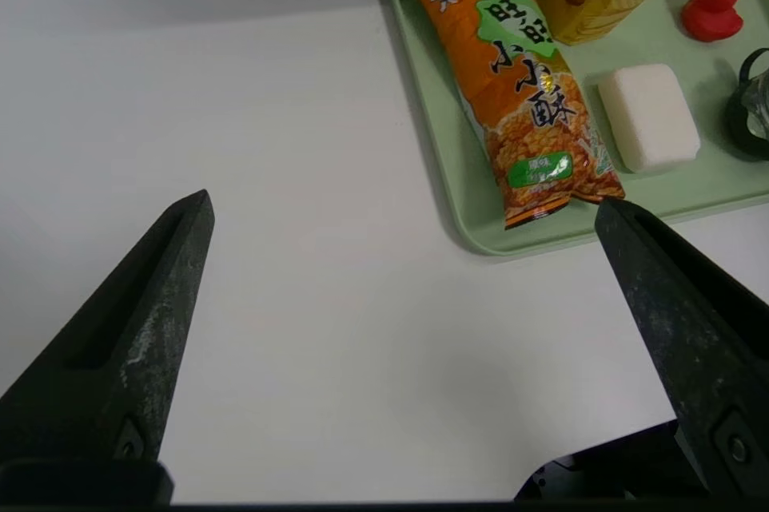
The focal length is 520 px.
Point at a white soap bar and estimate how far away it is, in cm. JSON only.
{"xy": [642, 94], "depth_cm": 40.5}
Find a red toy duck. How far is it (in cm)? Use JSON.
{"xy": [713, 22], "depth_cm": 44.8}
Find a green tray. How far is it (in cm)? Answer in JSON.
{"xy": [720, 184], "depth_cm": 42.8}
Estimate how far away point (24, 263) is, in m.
0.32
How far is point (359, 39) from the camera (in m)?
0.41
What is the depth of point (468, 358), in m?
0.35
